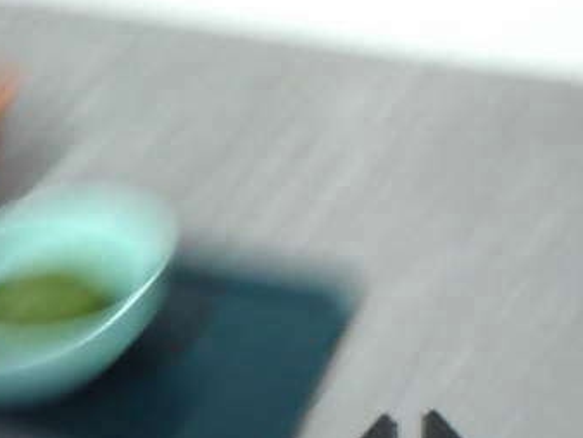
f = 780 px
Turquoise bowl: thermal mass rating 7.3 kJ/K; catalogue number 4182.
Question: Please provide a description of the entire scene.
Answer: The photo shows a grey surface with a streaked, wood-like grain and a bright white area beyond its far edge. On the left, a light turquoise bowl containing something green stands on a flat, dark blue-green object, and a bit of something orange is visible at the left edge. The image is blurred, and two dark gripper tips appear at the bottom.

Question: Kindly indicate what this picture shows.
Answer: The picture shows a blurred view of a light turquoise bowl with a green item inside, resting on a dark blue-green flat object on a grey surface.

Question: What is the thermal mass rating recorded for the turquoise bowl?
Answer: The recorded thermal mass rating of the turquoise bowl is 7.3 kJ/K.

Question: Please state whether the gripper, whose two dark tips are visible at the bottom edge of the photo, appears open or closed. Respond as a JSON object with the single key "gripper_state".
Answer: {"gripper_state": "open"}

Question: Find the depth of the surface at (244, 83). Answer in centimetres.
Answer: Looks like 73.7 centimeters.

